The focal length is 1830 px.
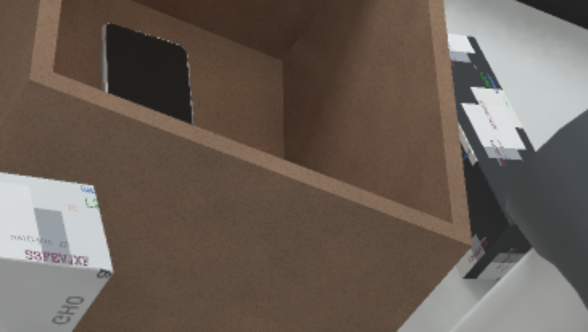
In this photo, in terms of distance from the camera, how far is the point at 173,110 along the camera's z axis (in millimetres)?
1425

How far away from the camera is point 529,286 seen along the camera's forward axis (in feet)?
2.17

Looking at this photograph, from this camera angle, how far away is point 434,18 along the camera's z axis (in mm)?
1300

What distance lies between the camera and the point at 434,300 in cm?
145.0

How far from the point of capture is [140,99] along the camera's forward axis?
1.42 metres

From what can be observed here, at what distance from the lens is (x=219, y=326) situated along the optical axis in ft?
3.94

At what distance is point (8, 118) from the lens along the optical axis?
1.07m

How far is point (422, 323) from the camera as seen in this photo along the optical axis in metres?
1.43
